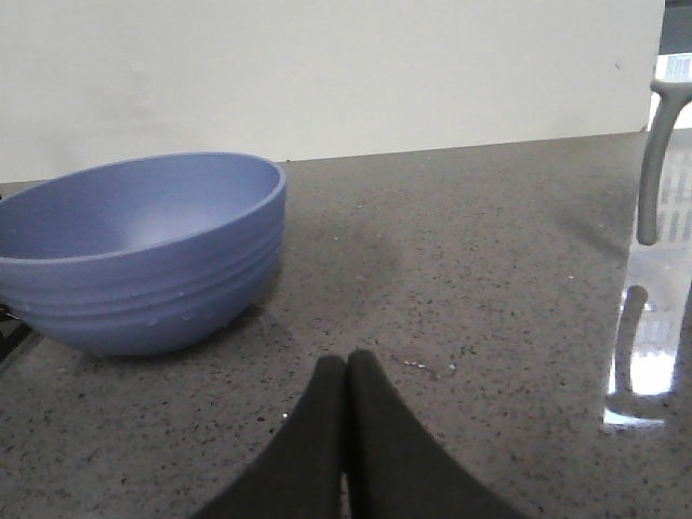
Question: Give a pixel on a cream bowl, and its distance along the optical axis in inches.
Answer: cream bowl not found

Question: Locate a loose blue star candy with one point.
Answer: no loose blue star candy in this image

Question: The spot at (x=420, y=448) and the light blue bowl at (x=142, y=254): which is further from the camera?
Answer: light blue bowl at (x=142, y=254)

